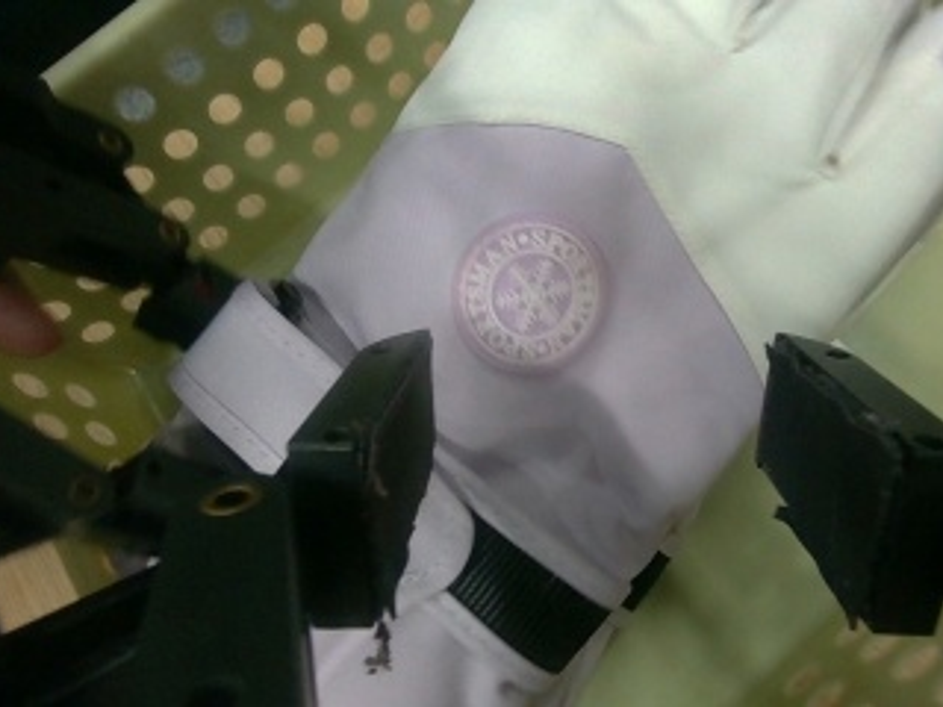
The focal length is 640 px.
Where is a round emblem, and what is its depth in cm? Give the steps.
Position in the image: (528, 293)
Edges: (458, 296), (602, 296)
Span in the image = 602 − 458 = 144 px
True span ≈ 2.4 cm
Depth = focal length × true span ÷ span in the image = 640 × 2.4 ÷ 144 = 10.7 cm
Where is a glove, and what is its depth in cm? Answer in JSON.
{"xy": [664, 169], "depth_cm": 11.5}
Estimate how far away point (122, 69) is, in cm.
14.9
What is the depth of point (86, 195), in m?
0.127
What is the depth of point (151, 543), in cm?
10.5
